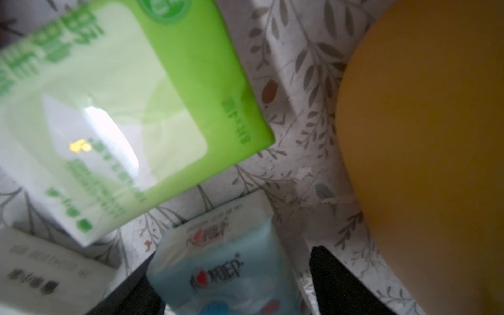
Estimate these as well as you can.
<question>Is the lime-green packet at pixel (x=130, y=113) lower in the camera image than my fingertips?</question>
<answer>no</answer>
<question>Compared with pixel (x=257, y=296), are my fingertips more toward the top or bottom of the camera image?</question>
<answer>top</answer>
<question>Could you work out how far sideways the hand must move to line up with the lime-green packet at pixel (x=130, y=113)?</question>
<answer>left: 31 millimetres</answer>
